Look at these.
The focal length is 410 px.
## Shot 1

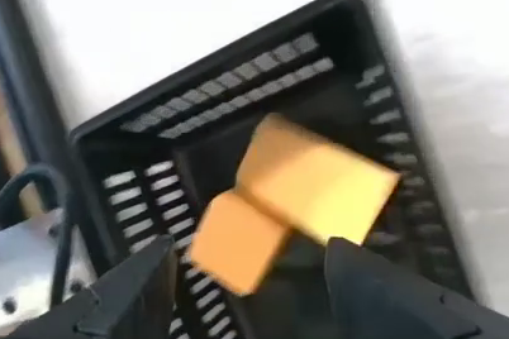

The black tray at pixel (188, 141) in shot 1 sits 0.185 m from the camera.
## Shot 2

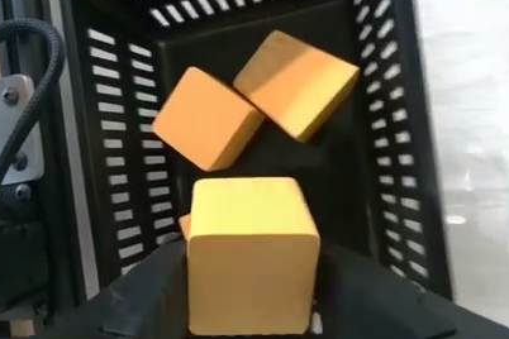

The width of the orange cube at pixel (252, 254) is 0.029 m.
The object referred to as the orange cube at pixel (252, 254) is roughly 0.042 m long.
